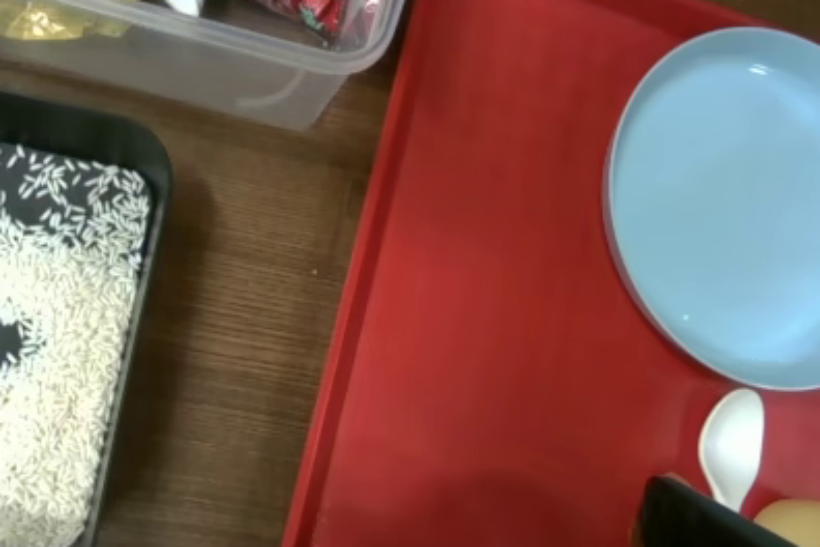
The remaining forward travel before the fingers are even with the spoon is 19 centimetres.
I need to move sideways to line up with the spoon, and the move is 20 centimetres right.
